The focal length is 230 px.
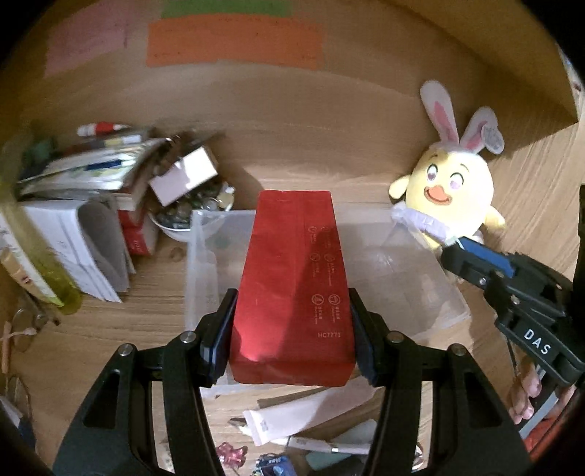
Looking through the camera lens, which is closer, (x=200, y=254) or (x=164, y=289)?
(x=200, y=254)

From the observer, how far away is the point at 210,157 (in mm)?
221

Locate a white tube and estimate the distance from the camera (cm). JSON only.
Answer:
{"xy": [292, 417], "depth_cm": 13.9}

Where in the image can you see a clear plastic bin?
(413,293)

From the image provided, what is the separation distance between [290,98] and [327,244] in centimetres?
21.6

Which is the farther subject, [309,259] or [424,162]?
[424,162]

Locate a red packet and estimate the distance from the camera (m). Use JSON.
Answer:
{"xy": [292, 285], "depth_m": 0.107}

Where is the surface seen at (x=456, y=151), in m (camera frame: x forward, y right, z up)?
(0.253, 0.246, 0.128)

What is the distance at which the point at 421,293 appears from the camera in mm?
242

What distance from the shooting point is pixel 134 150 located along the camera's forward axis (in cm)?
16.0

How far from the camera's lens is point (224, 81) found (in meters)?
0.210

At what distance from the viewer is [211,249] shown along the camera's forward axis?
0.790 ft

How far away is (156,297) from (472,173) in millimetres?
445

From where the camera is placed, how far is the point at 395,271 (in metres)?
0.293

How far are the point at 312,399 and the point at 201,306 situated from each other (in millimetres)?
127

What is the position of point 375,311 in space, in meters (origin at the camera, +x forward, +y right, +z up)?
(0.246, 0.100, -0.089)

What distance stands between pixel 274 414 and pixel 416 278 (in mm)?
224

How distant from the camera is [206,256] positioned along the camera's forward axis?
0.230 meters

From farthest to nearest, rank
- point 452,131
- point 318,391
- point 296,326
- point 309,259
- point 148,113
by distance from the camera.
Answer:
point 452,131 → point 148,113 → point 318,391 → point 309,259 → point 296,326

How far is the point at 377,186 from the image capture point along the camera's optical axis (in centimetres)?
38.2
